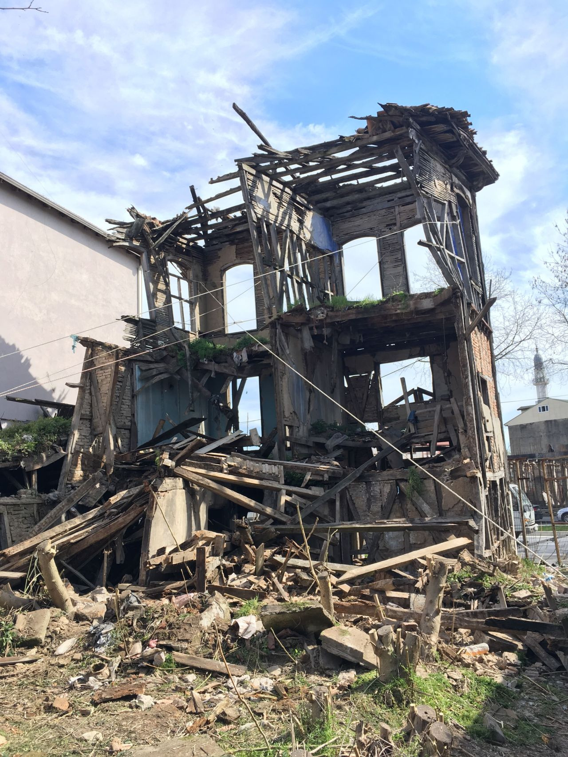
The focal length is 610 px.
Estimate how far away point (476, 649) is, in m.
7.289
